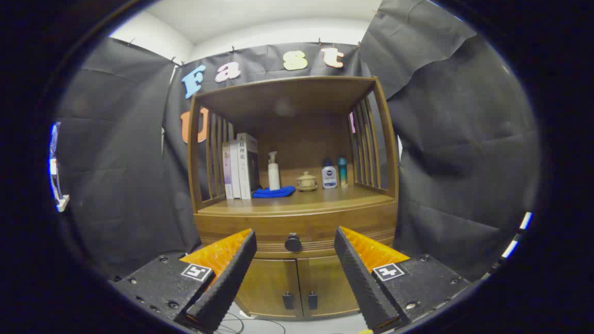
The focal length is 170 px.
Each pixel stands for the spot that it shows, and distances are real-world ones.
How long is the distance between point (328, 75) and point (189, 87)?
1.155 meters

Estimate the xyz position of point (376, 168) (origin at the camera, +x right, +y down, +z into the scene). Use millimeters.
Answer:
(243, 5, 463)

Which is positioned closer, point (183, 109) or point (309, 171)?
point (309, 171)

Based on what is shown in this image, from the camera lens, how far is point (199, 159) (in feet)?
3.140

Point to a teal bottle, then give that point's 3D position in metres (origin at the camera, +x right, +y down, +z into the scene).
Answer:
[342, 170], at (0.196, 0.019, 0.697)

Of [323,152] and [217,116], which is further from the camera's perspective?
[323,152]

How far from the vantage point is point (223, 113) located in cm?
55.4

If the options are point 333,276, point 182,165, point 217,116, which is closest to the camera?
point 333,276

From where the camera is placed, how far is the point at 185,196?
37.33 inches

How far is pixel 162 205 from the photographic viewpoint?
836 mm

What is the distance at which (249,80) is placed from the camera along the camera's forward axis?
1069mm

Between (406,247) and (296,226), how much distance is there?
898mm

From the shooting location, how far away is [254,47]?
1.102 meters

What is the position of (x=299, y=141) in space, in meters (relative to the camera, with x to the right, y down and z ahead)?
(0.010, -0.131, 0.721)

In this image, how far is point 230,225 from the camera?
0.365 m

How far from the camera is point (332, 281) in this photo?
1.144ft

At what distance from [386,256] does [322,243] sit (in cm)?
30.8

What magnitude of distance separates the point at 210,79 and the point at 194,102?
0.982m
